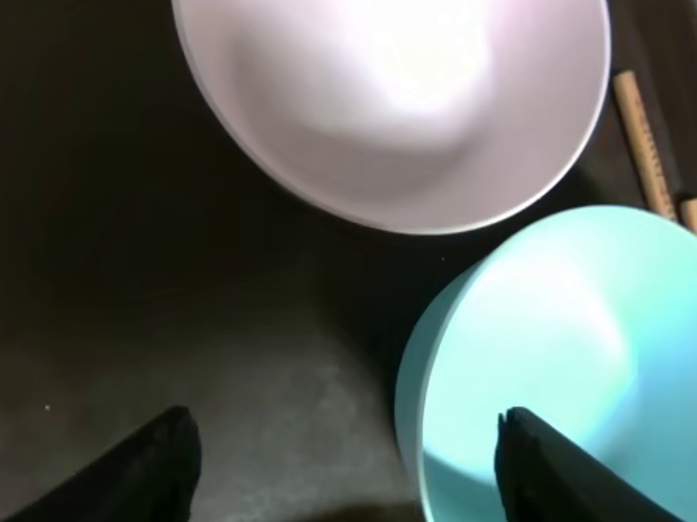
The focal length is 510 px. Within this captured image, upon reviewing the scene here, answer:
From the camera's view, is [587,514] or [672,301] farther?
[672,301]

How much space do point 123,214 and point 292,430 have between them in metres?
0.083

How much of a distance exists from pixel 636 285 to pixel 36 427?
0.630 feet

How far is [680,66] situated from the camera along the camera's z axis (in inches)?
8.16

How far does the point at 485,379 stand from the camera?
177 mm

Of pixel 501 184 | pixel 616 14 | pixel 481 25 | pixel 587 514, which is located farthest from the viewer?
pixel 616 14

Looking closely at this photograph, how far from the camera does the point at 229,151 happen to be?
15.8 centimetres

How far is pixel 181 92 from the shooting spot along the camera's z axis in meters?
0.156

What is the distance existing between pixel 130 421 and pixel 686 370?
0.594ft

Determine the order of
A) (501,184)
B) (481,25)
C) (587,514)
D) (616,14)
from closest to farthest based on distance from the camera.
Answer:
(587,514)
(501,184)
(481,25)
(616,14)

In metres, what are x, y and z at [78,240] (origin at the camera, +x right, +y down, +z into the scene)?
(-0.078, -0.006, 0.145)

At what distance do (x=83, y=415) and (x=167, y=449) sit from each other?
0.072 metres

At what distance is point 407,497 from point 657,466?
8.9 cm

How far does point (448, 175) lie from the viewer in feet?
0.510

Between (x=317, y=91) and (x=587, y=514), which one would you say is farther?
(x=317, y=91)

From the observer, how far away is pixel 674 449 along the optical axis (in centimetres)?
17.4

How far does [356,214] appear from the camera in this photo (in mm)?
124

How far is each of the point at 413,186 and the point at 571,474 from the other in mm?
104

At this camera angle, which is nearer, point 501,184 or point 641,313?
point 501,184

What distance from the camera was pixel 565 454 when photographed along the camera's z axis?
73mm

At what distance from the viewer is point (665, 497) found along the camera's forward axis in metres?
0.170

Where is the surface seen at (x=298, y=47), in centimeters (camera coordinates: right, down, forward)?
(-1.6, -6.7, 15.9)

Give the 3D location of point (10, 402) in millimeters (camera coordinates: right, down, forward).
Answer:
(-94, 39, 138)
